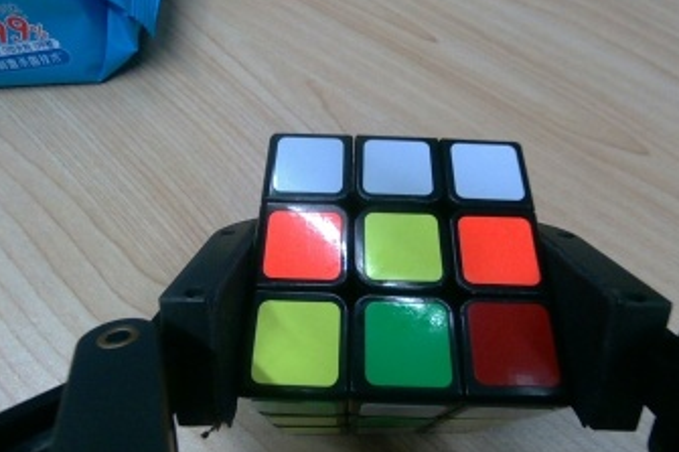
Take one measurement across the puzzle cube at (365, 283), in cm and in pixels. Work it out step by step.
Physical size: about 5.4 cm
Edge pixels: (256, 283), (544, 283)
Size in the image = 544 - 256 = 288 px
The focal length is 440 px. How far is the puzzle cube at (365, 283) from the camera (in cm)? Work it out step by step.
Depth = focal length * physical size / size in the image = 440 * 5.4 / 288 = 8.2 cm
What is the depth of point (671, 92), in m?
0.184
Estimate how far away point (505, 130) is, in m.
0.173
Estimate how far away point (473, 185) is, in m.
0.094
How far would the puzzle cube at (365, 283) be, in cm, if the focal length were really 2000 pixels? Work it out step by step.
Depth = focal length * physical size / size in the image = 2000 * 5.4 / 288 = 37.5 cm
